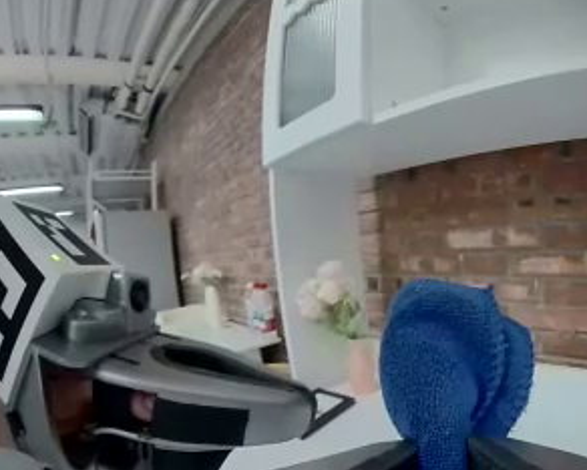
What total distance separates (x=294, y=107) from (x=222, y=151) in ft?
4.16

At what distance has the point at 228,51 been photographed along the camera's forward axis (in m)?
1.81

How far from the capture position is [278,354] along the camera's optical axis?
1.24m

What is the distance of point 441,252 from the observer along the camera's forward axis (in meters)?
0.66

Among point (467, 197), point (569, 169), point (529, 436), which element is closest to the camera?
point (529, 436)

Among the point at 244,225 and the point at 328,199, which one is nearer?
the point at 328,199

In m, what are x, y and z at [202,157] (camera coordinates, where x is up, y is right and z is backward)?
(0.477, -0.582, -2.078)

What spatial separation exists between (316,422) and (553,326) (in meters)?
0.51

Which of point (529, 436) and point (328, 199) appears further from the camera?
point (328, 199)

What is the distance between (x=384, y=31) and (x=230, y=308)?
1.58m

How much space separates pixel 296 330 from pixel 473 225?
0.46 m

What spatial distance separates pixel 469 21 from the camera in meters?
0.52

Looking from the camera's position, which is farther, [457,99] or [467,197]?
[467,197]

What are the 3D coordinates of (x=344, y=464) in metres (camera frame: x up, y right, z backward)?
(-0.067, 0.009, -0.076)

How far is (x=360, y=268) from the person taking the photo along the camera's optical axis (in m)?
0.77

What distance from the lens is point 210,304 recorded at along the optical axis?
1718 mm

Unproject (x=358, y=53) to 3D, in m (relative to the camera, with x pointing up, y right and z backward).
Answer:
(0.272, 0.074, -0.435)

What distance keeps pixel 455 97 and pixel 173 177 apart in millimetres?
2661

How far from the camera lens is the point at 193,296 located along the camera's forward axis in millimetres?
2307

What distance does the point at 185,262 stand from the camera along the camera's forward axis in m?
2.46

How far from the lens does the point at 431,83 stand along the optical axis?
524mm

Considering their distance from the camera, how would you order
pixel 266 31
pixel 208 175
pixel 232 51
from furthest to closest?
1. pixel 208 175
2. pixel 232 51
3. pixel 266 31

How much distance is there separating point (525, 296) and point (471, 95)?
42.9 cm
